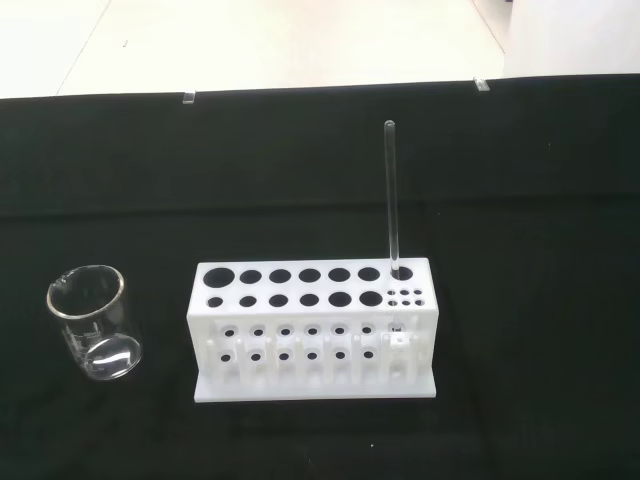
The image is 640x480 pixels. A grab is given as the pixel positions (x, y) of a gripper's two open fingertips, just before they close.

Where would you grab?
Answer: [[44, 329], [140, 292]]

